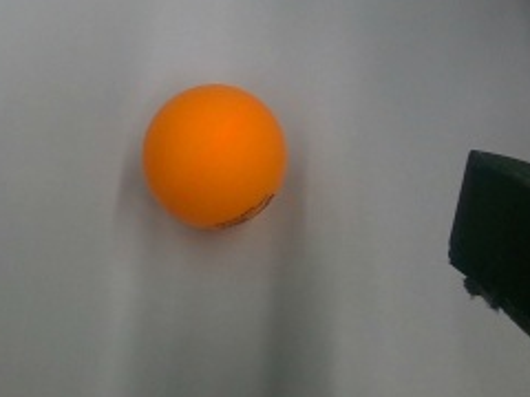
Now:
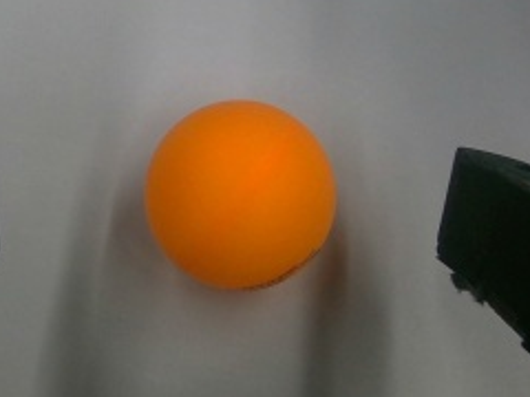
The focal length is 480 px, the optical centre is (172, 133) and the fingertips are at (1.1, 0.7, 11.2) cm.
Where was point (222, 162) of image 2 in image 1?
[194, 132]
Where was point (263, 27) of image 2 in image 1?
[241, 23]
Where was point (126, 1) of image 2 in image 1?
[128, 4]
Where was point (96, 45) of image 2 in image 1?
[103, 43]
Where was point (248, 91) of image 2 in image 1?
[227, 76]
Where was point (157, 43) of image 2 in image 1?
[154, 40]
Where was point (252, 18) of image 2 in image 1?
[233, 15]
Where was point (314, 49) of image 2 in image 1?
[283, 41]
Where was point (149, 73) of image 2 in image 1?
[147, 66]
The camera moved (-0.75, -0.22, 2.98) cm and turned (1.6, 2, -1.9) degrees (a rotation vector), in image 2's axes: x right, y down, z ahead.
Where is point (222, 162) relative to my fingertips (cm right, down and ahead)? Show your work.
Match in image 1: (194, 132)
Lens distortion: small
With the camera's turn undone = (194, 132) rotated by (-1.6, -2, 1.9) degrees = (177, 146)
Parallax in x = 177 - 222 = -45 px
Pixels from centre = 177 - 172 = 5 px
Depth = (focal length * move right - pixels from centre * move ahead) / parallax = (480 * (-0.75) - 5 * 2.98) / (-45) = (-360 - 14.9) / (-45) = -374.9 / (-45) = 8.3 cm
Right of the camera = (x - centre x) * depth / focal length = (222 - 172) * 8.3 / 480 = 0.9 cm
Down from the camera = (y - centre y) * depth / focal length = (162 - 133) * 8.3 / 480 = 0.5 cm
Offset = (right, down, depth) - fingertips = (0.9, 0.5, 8.3) - (1.1, 0.7, 11.2) = (-0.2, -0.2, -2.9) cm
Would closing now pinch that exact spot? maybe
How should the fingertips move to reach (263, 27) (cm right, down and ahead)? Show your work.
Match in image 1: (241, 23)
Lens distortion: small
With the camera's turn undone = (241, 23) rotated by (-1.6, -2, 1.9) degrees = (227, 40)
Parallax in x = 227 - 263 = -36 px
Pixels from centre = 227 - 172 = 55 px
Depth = (focal length * move right - pixels from centre * move ahead) / parallax = (480 * (-0.75) - 55 * 2.98) / (-36) = (-360 - 163.9) / (-36) = -523.9 / (-36) = 14.6 cm
Right of the camera = (x - centre x) * depth / focal length = (263 - 172) * 14.6 / 480 = 2.8 cm
Down from the camera = (y - centre y) * depth / focal length = (27 - 133) * 14.6 / 480 = -3.2 cm
Offset = (right, down, depth) - fingertips = (2.8, -3.2, 14.6) - (1.1, 0.7, 11.2) = (1.7, -3.9, 3.4) cm
Would closing now pinch that exact spot? no
